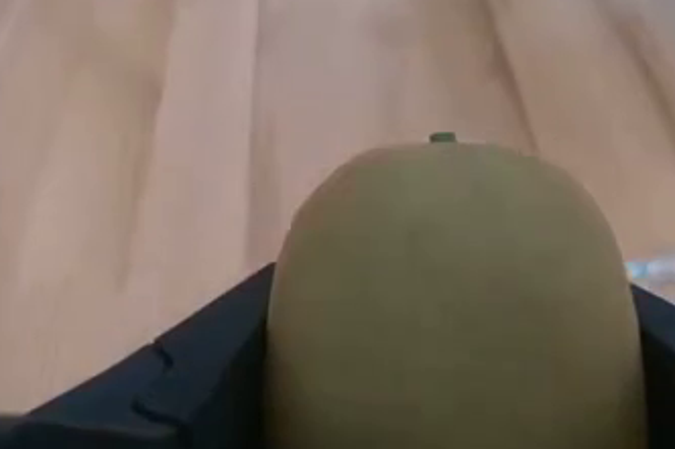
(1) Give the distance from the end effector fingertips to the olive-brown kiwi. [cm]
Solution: 3.6 centimetres
